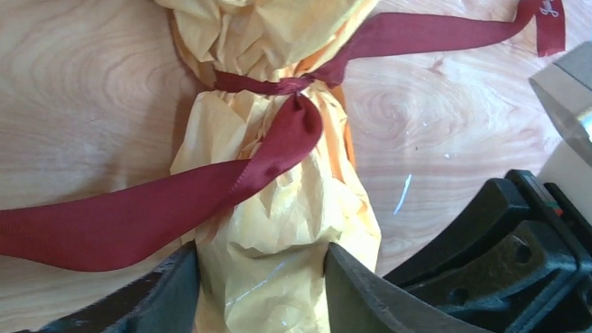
> Tell me how much farther the gripper must advance to line up with the orange-yellow paper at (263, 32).
I'd say 43 millimeters.
> How far does the dark red ribbon sit to either side of the jaws?
Looks like 51 millimeters to the left.
> Is the closest approach of the TCP's axis to the orange-yellow paper within 28 millimeters? (Y/N)
N
